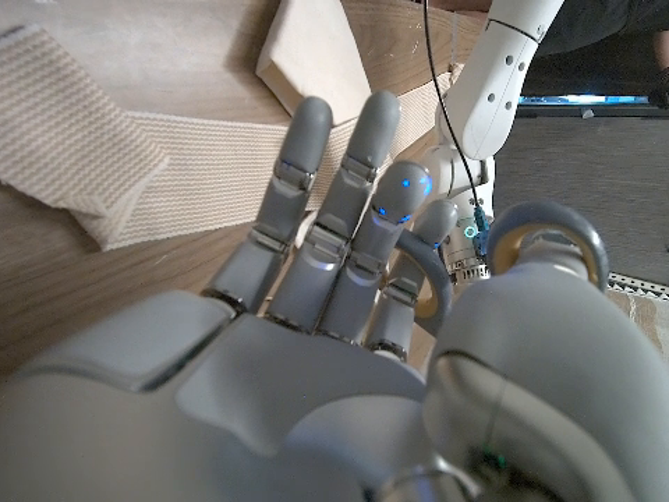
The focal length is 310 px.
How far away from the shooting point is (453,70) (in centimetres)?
60.4

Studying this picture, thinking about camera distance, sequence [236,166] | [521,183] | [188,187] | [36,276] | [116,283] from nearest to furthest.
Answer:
[36,276]
[116,283]
[188,187]
[236,166]
[521,183]

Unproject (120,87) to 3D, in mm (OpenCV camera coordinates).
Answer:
(-126, -90, 210)

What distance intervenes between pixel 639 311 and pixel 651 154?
1145mm

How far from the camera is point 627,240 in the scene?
1.550m

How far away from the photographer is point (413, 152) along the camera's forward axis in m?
0.540

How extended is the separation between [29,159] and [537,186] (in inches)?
83.55

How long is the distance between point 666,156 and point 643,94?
0.317 metres

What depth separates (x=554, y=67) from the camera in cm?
151.5

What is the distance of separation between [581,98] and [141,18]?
2.018 meters

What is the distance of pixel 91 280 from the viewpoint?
21.3 cm

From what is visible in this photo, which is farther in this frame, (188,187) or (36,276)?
(188,187)

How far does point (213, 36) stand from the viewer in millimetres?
247

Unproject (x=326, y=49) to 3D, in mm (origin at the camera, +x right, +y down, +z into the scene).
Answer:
(-5, -173, 299)

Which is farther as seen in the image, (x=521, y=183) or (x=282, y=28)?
(x=521, y=183)

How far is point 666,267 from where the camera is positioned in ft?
4.840

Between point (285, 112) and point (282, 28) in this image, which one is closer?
point (282, 28)

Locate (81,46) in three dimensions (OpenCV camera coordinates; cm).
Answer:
(-13.5, -10.2, 19.4)

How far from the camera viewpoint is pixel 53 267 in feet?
0.654

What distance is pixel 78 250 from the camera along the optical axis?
0.679 ft

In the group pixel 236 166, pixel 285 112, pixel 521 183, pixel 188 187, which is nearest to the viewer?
pixel 188 187

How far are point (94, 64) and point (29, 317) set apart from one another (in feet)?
0.440

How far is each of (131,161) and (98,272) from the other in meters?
0.067
